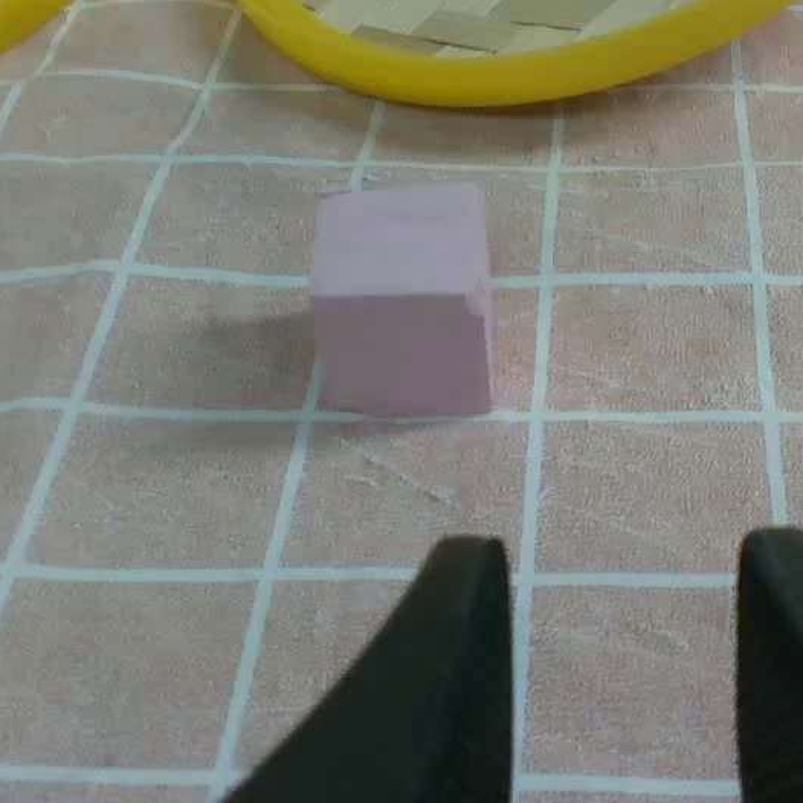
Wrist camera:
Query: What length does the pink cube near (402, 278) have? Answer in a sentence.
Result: Measured end to end, the pink cube near (402, 278) is approximately 1.8 inches.
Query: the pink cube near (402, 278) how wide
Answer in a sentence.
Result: The span of the pink cube near (402, 278) from edge to edge is 1.3 inches.
